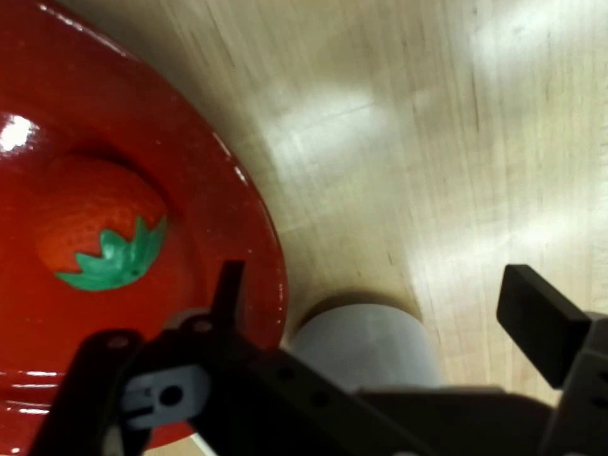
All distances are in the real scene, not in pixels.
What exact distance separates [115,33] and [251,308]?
4.53 inches

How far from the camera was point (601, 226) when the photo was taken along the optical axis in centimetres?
20.1

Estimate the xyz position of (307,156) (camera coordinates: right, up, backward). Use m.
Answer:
(0.001, 0.027, -0.179)

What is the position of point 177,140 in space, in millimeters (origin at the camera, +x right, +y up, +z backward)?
(-42, 29, -153)

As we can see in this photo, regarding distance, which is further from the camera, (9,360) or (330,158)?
(9,360)

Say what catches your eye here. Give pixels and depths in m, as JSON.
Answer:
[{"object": "red plate", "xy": [238, 228], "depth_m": 0.174}, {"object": "pale cup", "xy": [367, 346], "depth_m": 0.193}, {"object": "small red ball", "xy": [73, 196], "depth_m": 0.149}, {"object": "wooden table", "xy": [452, 158], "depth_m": 0.180}]

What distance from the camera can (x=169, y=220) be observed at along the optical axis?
0.18m

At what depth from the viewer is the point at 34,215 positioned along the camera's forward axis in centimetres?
15.1

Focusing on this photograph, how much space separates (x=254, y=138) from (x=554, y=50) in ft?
0.35

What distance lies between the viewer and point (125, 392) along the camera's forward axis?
0.09 metres

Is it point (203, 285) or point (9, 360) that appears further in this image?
point (9, 360)

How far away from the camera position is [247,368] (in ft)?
0.30

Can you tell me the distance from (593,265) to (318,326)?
5.01 inches

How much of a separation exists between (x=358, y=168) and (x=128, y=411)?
12.1cm

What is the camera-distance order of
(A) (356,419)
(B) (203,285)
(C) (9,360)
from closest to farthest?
(A) (356,419), (B) (203,285), (C) (9,360)

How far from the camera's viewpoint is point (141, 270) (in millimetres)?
162

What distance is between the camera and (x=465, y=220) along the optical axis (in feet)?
0.65

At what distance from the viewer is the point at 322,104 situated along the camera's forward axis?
167 mm
